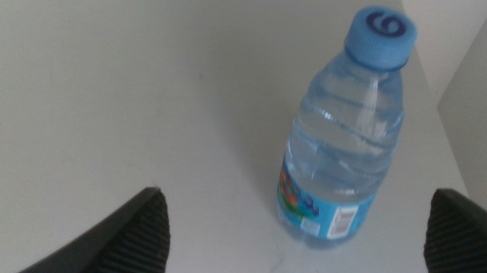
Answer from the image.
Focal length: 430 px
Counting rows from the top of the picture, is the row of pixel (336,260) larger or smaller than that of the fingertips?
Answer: Larger.
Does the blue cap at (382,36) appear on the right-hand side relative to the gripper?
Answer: Yes.
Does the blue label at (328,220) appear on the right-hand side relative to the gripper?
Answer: Yes.
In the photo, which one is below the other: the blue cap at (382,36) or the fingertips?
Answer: The fingertips.
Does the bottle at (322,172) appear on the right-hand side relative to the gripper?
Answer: Yes.
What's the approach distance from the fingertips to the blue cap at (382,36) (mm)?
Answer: 101 millimetres.
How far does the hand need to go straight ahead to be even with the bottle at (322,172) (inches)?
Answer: 5 inches.
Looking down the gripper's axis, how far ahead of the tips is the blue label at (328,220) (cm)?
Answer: 12 centimetres.
